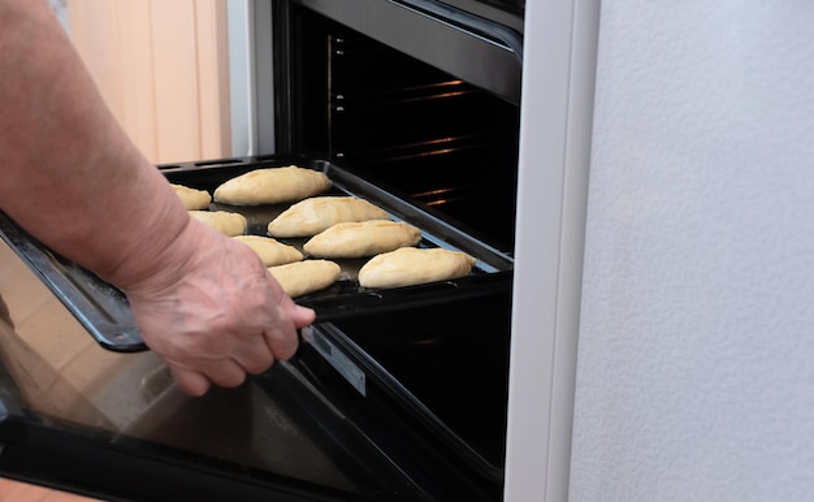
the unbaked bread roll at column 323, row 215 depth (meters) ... 1.7
